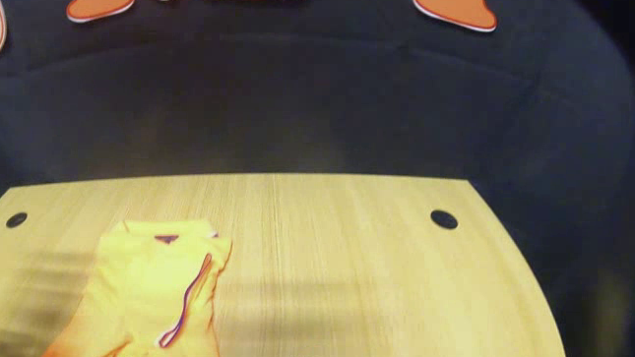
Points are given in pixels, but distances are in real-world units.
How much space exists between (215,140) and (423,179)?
46.9 cm

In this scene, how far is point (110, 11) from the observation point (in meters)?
0.34

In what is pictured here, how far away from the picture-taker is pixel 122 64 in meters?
0.41

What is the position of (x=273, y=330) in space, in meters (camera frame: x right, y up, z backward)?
(-0.043, -0.204, -0.334)

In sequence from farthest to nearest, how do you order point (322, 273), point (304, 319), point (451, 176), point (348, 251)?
point (451, 176)
point (348, 251)
point (322, 273)
point (304, 319)

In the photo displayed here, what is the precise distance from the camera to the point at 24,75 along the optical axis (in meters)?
0.36

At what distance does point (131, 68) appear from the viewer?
42.0cm

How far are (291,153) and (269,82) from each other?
6.61 inches

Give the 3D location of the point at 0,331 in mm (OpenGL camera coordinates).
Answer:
(-408, -221, -207)

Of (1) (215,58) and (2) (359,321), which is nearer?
(2) (359,321)

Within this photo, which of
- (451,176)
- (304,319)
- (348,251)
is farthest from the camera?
(451,176)

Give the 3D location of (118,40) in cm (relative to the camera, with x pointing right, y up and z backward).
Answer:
(-27.3, 26.6, -38.2)

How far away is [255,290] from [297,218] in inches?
7.12

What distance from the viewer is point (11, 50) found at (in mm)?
316

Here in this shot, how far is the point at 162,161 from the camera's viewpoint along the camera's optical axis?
1.848 ft

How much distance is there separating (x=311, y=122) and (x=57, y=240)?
50.3 cm

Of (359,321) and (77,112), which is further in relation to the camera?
(77,112)

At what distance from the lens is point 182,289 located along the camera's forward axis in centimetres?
36.2

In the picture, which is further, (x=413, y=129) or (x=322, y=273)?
(x=413, y=129)

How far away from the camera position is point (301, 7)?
16.01 inches

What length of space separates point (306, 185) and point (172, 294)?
0.36 meters

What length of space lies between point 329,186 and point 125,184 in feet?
1.38

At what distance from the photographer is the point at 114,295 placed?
328 mm
